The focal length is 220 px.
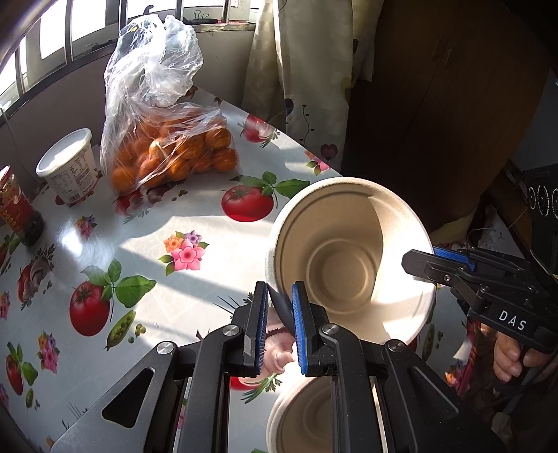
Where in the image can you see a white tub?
(68,163)

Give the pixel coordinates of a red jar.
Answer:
[17, 206]

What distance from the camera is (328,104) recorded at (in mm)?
403

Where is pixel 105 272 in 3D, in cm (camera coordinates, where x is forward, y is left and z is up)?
(19.0, 20.2, -4.5)

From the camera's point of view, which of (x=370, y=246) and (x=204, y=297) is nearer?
(x=370, y=246)

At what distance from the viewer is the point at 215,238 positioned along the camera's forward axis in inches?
9.43

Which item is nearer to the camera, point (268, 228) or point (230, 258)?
point (230, 258)

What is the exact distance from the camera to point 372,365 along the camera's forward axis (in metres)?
0.064

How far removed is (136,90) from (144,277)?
227 mm

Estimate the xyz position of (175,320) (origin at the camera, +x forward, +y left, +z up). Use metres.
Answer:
(0.181, 0.100, -0.084)

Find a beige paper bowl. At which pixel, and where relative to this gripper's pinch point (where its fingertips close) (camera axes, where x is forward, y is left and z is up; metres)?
[348,264], offset (0.045, -0.062, 0.009)

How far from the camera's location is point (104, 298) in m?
0.173

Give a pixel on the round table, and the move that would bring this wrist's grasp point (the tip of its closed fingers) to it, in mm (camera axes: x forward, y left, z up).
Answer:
(139, 244), offset (88, 166, 23)

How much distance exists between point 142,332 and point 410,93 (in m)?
0.973

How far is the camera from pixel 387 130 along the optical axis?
712 mm

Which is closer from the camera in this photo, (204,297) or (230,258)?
(204,297)

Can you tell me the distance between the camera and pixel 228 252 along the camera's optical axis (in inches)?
9.16

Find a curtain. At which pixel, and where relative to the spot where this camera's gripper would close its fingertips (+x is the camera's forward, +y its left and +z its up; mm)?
[307,70], offset (220, -63, 380)

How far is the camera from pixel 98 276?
184 mm

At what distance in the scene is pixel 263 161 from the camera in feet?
1.075

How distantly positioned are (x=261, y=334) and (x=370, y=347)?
4.5cm

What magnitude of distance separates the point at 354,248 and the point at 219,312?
5.52 inches
